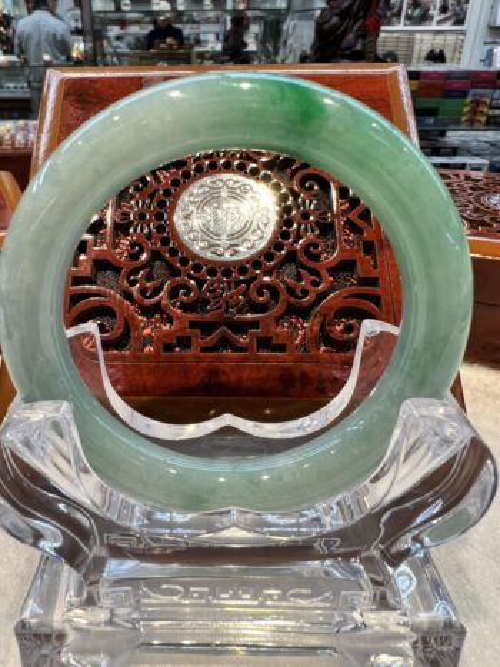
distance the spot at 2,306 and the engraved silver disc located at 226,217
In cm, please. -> about 7.7 cm
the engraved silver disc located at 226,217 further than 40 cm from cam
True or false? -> false
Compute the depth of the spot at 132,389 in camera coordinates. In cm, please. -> about 22.9 cm
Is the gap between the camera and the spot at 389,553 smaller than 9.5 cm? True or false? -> false
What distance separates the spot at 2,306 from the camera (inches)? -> about 6.8 in
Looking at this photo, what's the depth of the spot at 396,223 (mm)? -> about 172 mm
